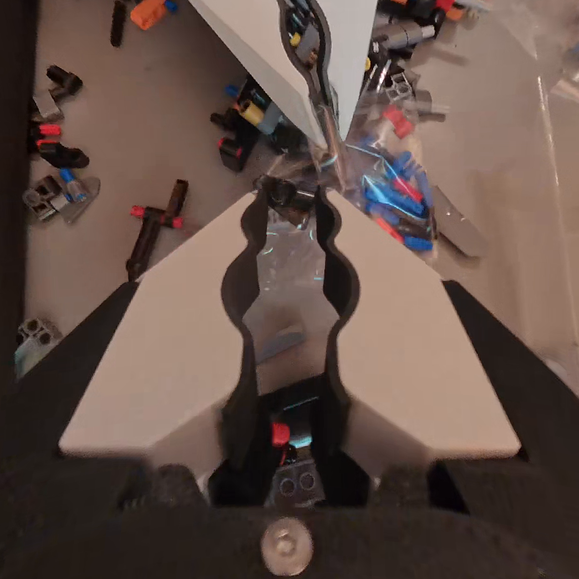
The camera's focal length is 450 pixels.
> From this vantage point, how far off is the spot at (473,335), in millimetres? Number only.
83
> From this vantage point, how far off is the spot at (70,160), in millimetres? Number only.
202
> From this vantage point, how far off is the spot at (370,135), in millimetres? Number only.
191
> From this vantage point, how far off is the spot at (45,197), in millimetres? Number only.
196
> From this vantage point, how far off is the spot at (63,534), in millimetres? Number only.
58
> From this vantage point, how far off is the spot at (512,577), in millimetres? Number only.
51
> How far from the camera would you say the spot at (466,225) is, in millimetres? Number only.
199
